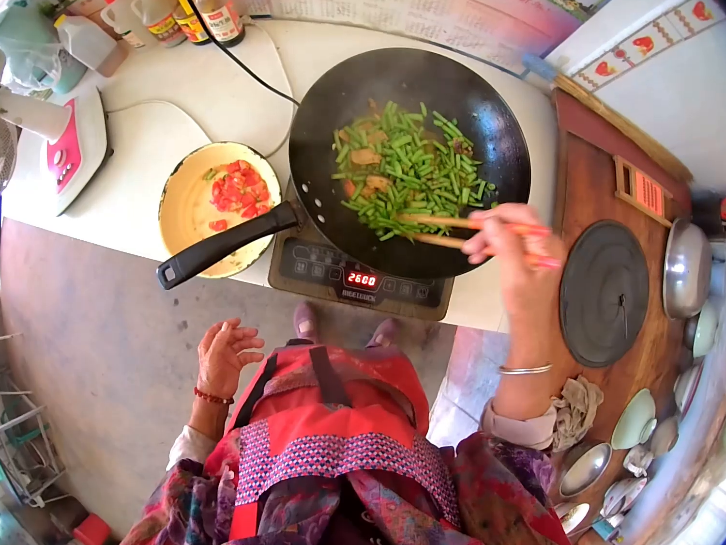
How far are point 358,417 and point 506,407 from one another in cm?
16.3

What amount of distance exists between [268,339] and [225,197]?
2.634 ft

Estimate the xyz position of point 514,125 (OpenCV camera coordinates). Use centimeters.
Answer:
(21.9, -20.9, 34.8)

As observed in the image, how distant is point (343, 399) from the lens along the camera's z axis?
0.353 m

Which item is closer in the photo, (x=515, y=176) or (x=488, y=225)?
(x=488, y=225)

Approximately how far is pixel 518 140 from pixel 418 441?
1.336 ft

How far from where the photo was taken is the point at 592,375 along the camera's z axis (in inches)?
17.94

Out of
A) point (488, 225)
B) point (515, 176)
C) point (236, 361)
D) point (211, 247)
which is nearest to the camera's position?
point (488, 225)

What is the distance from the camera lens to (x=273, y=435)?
251mm

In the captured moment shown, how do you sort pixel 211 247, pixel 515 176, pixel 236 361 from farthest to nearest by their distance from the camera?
pixel 236 361
pixel 515 176
pixel 211 247

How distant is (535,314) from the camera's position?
0.219m

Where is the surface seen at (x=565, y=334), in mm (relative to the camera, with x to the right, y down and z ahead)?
(378, 113, 451)

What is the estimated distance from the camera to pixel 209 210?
0.463m

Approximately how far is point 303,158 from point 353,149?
85 millimetres

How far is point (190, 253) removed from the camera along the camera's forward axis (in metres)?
0.285

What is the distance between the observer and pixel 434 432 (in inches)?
42.36

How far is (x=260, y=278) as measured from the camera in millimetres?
465

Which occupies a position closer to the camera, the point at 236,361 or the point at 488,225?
the point at 488,225

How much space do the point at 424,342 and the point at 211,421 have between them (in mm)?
1008

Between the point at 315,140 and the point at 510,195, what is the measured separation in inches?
11.11

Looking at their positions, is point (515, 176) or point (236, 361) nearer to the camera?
point (515, 176)

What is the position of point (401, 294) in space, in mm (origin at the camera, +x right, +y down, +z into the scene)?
(57, 33, 442)

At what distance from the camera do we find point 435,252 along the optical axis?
43.8 cm
